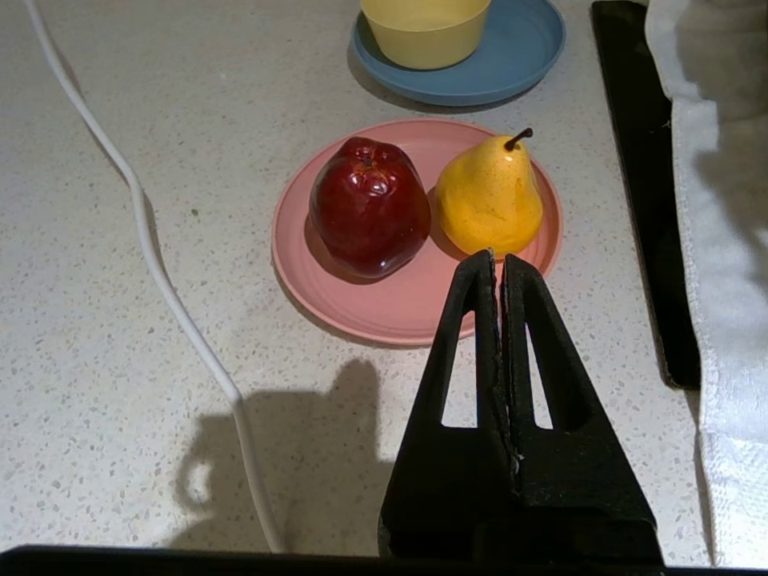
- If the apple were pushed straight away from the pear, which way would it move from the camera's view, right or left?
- Left
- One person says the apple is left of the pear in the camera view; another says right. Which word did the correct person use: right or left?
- Left
